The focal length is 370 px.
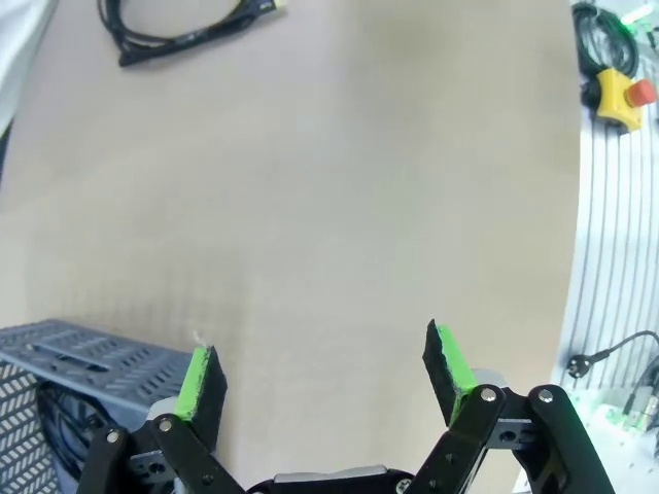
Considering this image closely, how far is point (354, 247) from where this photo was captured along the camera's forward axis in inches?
11.77

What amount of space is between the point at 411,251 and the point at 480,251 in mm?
62

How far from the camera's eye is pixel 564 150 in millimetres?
301

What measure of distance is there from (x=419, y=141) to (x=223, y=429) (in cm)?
30.5

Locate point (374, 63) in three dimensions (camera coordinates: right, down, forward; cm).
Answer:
(3.8, -16.4, 29.5)

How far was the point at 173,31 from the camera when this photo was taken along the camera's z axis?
0.288 metres

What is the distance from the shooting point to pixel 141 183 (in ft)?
0.962

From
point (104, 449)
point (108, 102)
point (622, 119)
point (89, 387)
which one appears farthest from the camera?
point (622, 119)

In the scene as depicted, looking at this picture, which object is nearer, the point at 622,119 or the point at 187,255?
the point at 187,255

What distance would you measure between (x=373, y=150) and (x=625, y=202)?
45.3cm

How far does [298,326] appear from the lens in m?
0.300

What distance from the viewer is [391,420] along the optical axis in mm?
304

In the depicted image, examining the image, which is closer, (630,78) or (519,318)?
(519,318)

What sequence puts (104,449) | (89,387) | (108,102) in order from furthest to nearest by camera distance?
1. (108,102)
2. (89,387)
3. (104,449)

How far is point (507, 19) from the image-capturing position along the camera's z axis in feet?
0.972

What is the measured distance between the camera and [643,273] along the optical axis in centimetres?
45.6

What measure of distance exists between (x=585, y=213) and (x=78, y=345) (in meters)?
0.617

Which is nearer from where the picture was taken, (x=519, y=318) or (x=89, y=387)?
(x=89, y=387)

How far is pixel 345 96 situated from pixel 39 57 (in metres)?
0.351

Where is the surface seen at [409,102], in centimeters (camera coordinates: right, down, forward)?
(6.7, -12.7, 29.7)

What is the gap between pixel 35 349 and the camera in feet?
0.669

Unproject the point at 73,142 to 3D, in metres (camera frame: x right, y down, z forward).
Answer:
(-0.248, -0.106, 0.290)

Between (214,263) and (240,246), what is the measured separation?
2.6 cm
